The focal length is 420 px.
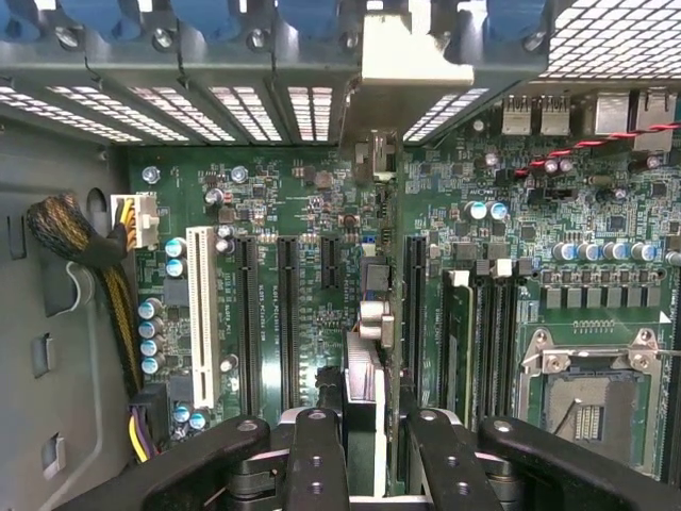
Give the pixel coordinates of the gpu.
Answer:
(367, 357)

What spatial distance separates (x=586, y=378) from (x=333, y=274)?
14.3 cm

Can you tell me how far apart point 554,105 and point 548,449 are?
0.155 m

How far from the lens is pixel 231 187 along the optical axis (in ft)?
0.655

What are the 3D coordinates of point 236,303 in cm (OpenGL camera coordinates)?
(-5.0, -2.1, -20.5)

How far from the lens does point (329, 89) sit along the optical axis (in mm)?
109

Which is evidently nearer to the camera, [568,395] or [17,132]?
[17,132]

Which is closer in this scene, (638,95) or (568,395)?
(638,95)

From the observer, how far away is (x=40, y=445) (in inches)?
5.72

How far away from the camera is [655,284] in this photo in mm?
213

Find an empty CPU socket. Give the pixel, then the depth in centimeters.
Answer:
(590, 404), 21.7 centimeters

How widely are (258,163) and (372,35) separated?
11.7 cm

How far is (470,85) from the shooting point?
98mm

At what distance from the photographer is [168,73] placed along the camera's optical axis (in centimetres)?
9.5

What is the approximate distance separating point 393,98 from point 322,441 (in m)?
0.085

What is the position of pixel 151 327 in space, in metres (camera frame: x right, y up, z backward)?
(-0.089, -0.031, -0.197)

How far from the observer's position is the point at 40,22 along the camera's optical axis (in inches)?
3.37

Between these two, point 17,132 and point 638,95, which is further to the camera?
point 638,95

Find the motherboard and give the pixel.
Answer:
[288,192]

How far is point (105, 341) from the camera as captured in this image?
18.7 cm
